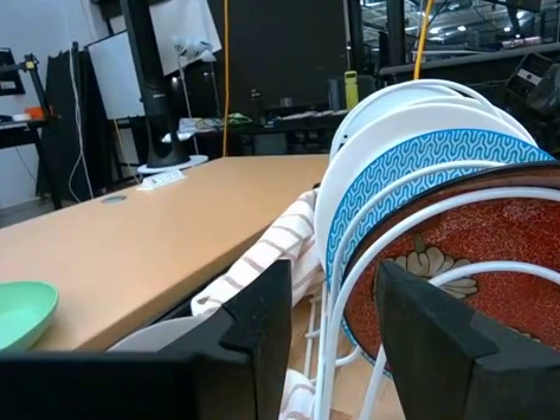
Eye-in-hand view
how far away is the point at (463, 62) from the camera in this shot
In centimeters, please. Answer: About 99.9 centimeters.
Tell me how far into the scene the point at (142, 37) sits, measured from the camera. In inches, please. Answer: About 73.9 inches.
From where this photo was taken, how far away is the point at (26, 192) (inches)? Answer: About 143.3 inches.
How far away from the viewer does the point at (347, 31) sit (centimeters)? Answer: About 262.5 centimeters.
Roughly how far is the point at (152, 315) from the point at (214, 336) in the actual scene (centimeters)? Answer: About 50.0 centimeters.
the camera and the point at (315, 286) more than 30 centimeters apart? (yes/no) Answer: Yes.
